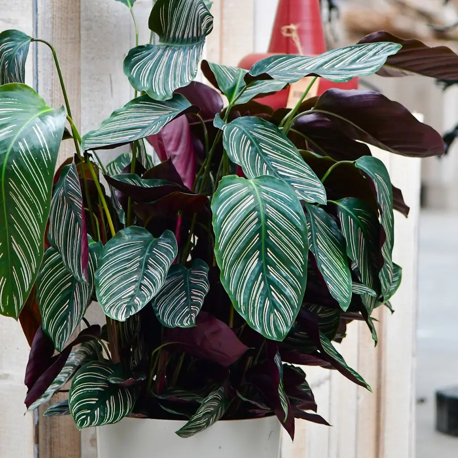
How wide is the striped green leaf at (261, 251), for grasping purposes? 9.9 cm
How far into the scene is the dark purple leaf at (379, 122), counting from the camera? 117.0 cm
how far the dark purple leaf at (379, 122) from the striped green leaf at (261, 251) 29.3 cm
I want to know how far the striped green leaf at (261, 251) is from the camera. 98.7 cm
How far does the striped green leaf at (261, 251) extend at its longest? 17.7 cm
